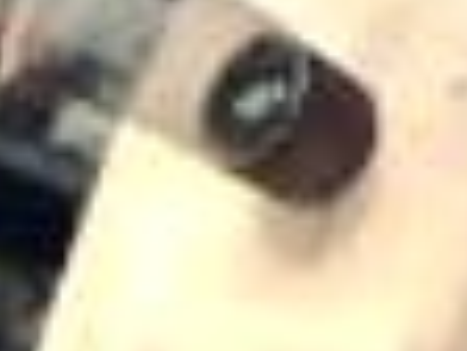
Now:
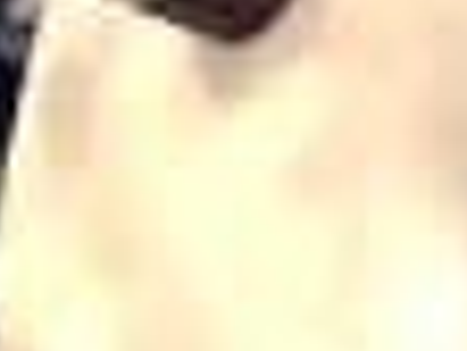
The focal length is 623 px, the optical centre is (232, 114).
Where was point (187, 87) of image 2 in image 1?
[250, 244]
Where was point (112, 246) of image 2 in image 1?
out of view
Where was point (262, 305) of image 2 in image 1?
out of view
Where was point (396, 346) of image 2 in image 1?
out of view
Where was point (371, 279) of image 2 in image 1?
out of view
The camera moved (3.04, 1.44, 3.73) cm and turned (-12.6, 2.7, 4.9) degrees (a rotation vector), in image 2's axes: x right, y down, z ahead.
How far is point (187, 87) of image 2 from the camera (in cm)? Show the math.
Match in image 1: (250, 244)
Lens distortion: small
Without the rotation = (250, 244) rotated by (12.6, -2.7, -4.9) degrees = (225, 105)
Shift in x = 225 - 187 = 38 px
Pixels from centre = 225 - 232 = -7 px
Depth = (focal length * move right - pixels from centre * move ahead) / shift = (623 * 3.04 - (-7) * 3.73) / 38 = (1893.92 - (-26.11)) / 38 = 1920.03 / 38 = 50.5 cm
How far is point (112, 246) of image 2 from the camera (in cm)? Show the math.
Match in image 1: out of view, so can't triangulate
Estimated depth ≈ 54.0 cm
